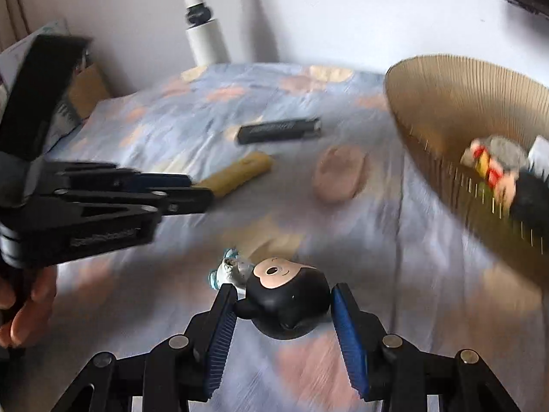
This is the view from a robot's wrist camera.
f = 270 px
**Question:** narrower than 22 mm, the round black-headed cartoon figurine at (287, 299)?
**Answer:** No

